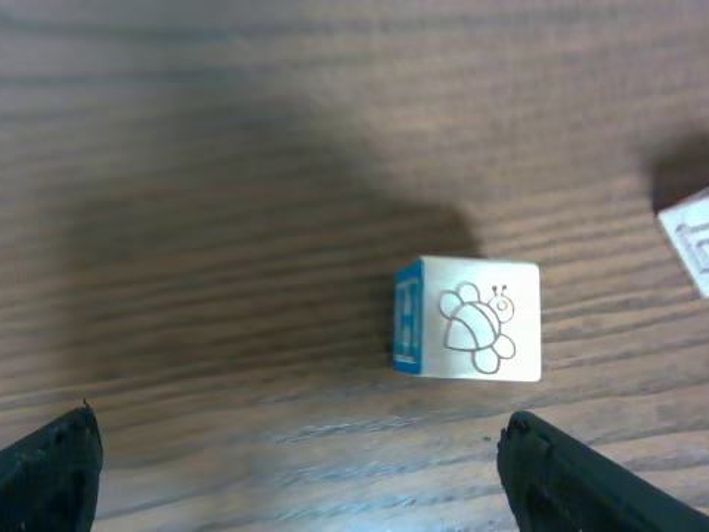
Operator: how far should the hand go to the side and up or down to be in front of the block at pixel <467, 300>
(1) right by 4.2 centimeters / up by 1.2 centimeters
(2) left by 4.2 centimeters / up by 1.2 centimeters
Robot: (1) right by 4.2 centimeters / up by 1.2 centimeters
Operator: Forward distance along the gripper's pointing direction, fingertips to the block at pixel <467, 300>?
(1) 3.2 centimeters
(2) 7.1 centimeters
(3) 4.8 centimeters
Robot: (1) 3.2 centimeters
